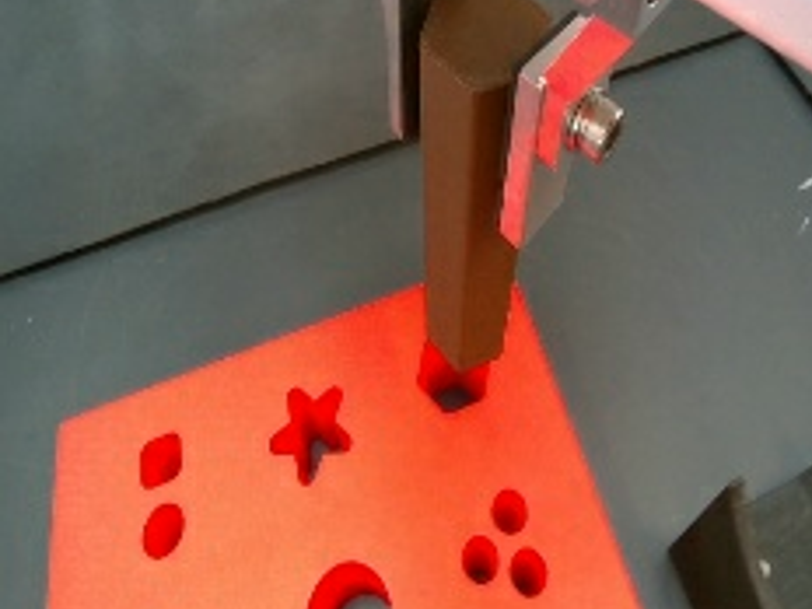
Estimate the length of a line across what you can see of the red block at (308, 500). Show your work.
True size: about 24.1 cm
Edges: (57, 500), (600, 500)
Apparent size = 600 - 57 = 543 px
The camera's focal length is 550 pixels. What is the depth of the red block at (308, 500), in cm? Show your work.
Depth = focal length * true size / apparent size = 550 * 24.1 / 543 = 24.4 cm
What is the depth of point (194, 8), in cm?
35.1
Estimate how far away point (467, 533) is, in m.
0.233
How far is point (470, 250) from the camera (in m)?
0.155
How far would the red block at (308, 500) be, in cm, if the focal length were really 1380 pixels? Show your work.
Depth = focal length * true size / apparent size = 1380 * 24.1 / 543 = 61.2 cm
